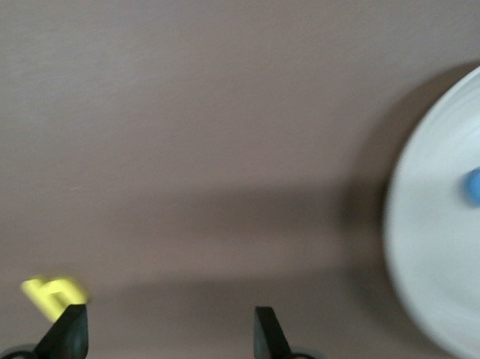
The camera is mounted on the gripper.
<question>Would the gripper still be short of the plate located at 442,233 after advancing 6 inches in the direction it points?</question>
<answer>no</answer>
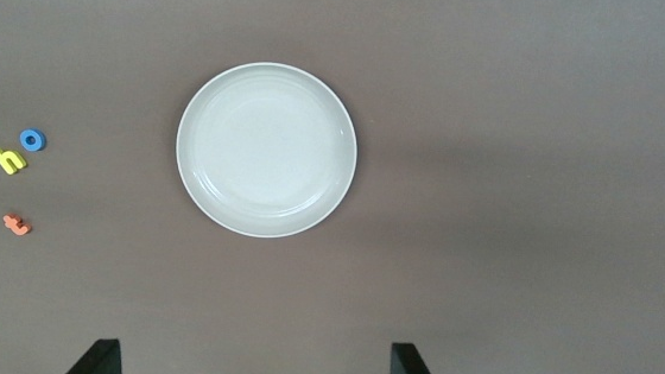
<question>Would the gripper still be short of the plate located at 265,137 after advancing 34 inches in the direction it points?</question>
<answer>no</answer>
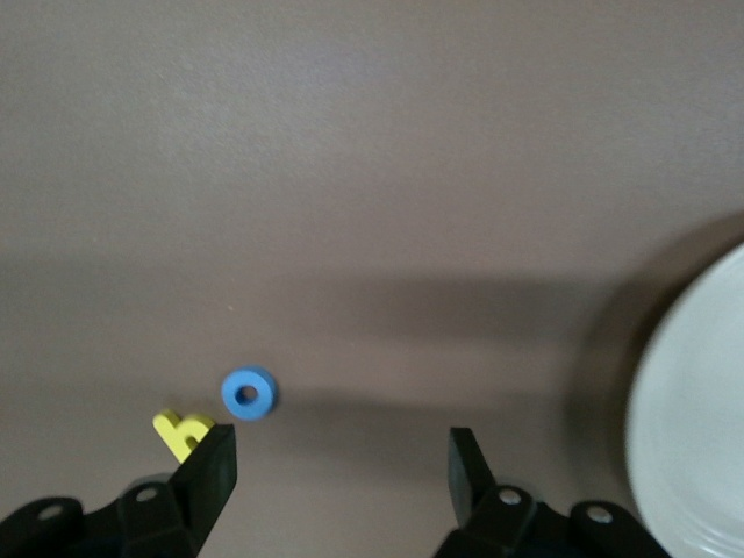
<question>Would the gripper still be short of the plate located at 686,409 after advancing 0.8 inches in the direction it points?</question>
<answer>yes</answer>
